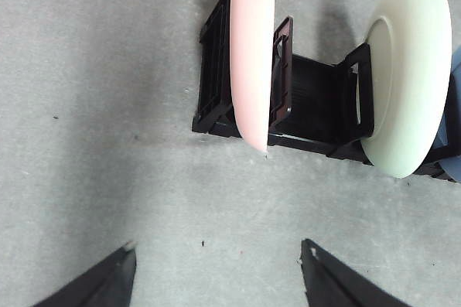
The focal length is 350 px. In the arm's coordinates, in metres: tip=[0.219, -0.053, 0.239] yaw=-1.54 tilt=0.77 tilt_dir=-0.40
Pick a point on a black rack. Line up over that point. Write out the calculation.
Black rack: pixel (326, 122)
Where the gripper would land: (130, 273)
Gap right in the picture ≈ 0.218 m
Gap up in the picture ≈ 0.178 m
Picture right, in the arm's axes = (cos(yaw), sin(yaw)) = (cos(-1.54), sin(-1.54)) = (0.031, -1.000)
Picture up, in the arm's axes = (-sin(yaw), cos(yaw)) = (1.000, 0.031)
Move = gap right × picture right + gap up × picture up = 0.218 × (0.031, -1.000) + 0.178 × (1.000, 0.031) = (0.185, -0.212) m
New position = tip + move = (0.219, -0.053) + (0.185, -0.212) = (0.404, -0.265) m
Length of the move = √(0.185² + (-0.212)²) = 0.281 m
Lined up already (within 0.02 m)? 0.281 ≥ 0.02, so no
